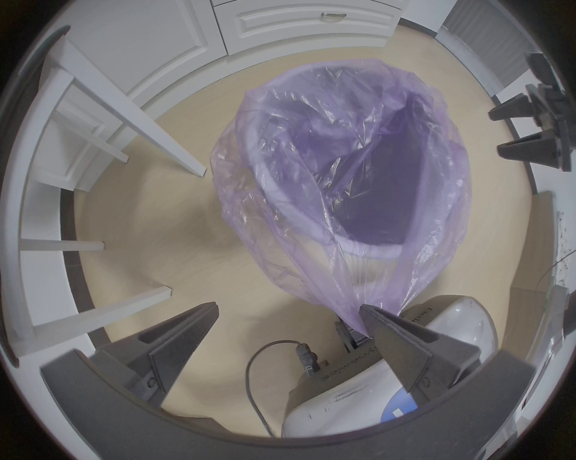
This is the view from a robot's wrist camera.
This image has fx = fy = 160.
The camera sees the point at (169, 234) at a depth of 35 cm.
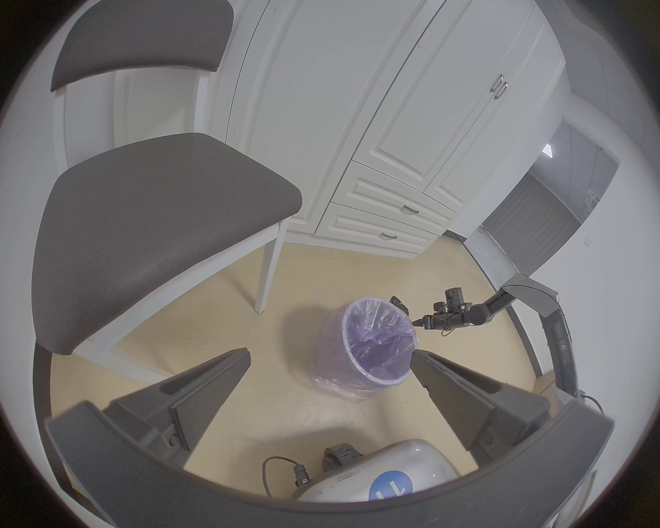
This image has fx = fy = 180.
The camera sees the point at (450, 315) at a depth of 47 cm.
